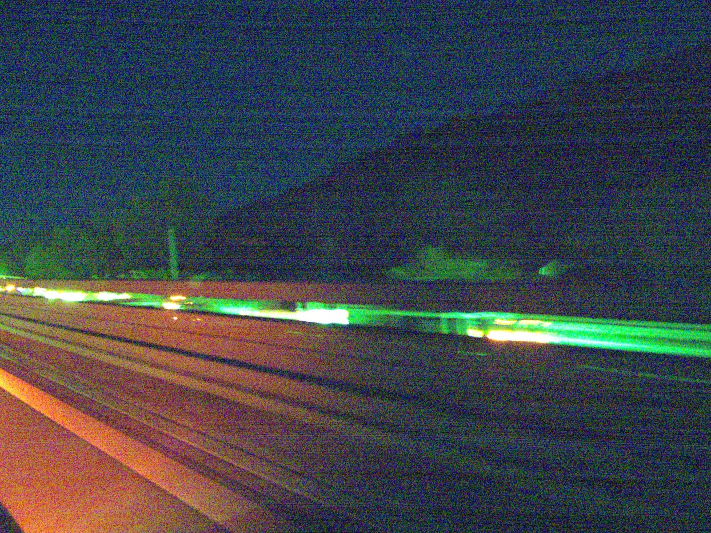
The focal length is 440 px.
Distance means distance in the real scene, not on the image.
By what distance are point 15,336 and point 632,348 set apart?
12464mm

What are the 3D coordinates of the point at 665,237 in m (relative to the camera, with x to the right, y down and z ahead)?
(24.91, -2.26, 37.72)

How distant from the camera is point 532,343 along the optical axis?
2230 millimetres

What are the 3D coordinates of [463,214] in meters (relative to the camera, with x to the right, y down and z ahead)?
(8.96, -4.20, 37.83)

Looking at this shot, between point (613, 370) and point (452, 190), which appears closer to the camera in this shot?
point (613, 370)

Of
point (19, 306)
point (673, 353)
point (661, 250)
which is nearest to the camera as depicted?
point (673, 353)

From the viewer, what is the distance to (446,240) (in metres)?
48.1

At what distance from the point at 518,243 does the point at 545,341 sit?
38408 mm

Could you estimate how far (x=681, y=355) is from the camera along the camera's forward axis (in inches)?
75.4

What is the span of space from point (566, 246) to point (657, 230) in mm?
35899

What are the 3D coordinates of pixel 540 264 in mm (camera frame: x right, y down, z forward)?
(29240, -363, 72902)

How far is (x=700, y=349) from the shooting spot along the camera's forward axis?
1.98 meters

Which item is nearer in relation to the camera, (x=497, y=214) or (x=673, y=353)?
(x=673, y=353)

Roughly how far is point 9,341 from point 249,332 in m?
13.4

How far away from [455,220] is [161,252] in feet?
184

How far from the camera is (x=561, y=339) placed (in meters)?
2.29

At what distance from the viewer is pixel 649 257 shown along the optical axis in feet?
121

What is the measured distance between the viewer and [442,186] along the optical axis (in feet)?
144

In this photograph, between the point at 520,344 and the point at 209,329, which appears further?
the point at 209,329

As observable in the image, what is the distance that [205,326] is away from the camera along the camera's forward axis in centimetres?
2005

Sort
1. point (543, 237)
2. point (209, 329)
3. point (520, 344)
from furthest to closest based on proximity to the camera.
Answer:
1. point (543, 237)
2. point (209, 329)
3. point (520, 344)

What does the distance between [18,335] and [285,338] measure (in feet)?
39.1

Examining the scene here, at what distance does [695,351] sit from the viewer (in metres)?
1.97
